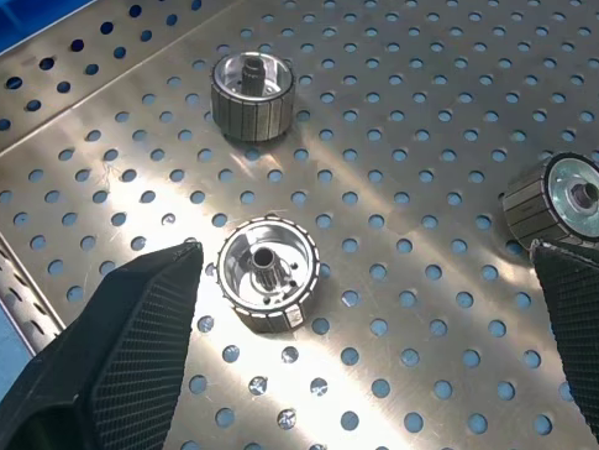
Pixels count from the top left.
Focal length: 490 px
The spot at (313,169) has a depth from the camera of 23.2 cm.
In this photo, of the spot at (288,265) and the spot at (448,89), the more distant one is the spot at (448,89).
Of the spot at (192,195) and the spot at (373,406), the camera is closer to the spot at (373,406).
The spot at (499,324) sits 20.2 cm from the camera.
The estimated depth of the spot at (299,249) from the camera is 19.3 cm.
